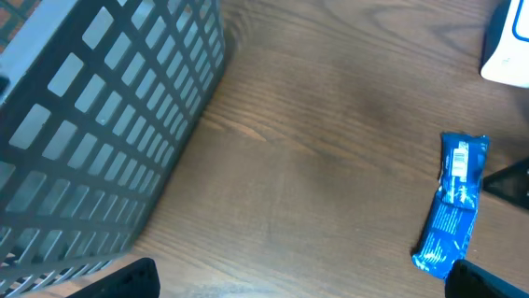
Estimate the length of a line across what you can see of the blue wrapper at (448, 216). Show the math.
True size ≈ 18.8 cm
Edge pixels: (434, 275), (469, 136)
Apparent size = sqrt((469 - 434)^2 + (275 - 136)^2) = 143 px
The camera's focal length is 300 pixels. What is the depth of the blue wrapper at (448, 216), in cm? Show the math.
Distance = focal length * true size / apparent size = 300 * 18.8 / 143 = 39.4 cm
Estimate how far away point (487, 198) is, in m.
0.403
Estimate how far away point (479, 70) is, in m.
0.454
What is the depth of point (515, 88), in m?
0.446
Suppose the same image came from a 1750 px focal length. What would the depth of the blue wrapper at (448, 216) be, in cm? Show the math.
Distance = focal length * true size / apparent size = 1750 * 18.8 / 143 = 230.1 cm
